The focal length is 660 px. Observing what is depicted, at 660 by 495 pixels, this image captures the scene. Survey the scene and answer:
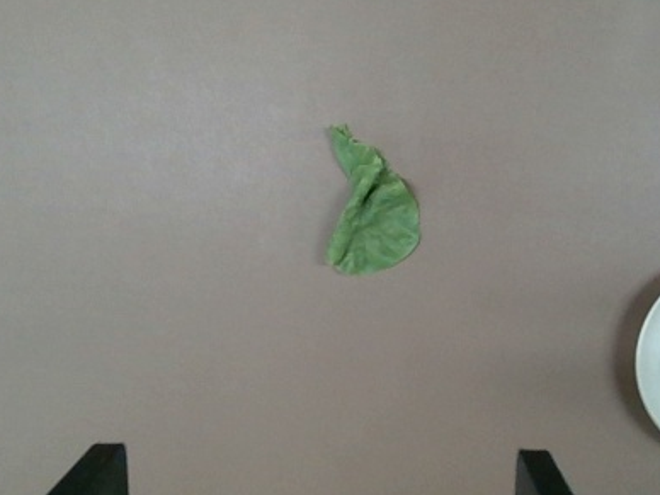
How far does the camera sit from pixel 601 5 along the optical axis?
0.61m

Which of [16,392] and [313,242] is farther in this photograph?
[16,392]

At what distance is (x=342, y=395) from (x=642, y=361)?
29.1cm

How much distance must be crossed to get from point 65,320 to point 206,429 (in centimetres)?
18.2

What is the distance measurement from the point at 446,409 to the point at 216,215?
11.76 inches

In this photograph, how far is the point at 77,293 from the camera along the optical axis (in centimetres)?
68.4

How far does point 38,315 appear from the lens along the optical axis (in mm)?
690

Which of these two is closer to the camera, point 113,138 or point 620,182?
point 620,182

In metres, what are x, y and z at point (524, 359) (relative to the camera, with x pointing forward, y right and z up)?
(0.641, 0.192, -0.110)

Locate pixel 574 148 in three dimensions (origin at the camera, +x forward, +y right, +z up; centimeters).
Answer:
(62.2, 23.6, 9.5)

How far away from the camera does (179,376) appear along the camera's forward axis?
0.68 metres

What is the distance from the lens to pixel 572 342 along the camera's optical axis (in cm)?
63.5

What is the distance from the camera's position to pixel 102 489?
14.2 cm

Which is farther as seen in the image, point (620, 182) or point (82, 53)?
point (82, 53)

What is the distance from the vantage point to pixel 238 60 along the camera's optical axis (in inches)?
25.59

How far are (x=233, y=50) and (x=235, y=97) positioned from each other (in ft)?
0.15

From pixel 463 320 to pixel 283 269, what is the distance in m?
0.18

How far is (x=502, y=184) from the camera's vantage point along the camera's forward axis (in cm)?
63.2

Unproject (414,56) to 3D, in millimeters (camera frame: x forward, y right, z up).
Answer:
(632, 82, 185)

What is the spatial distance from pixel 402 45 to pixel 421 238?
189mm

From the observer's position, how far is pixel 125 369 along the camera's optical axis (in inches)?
26.95
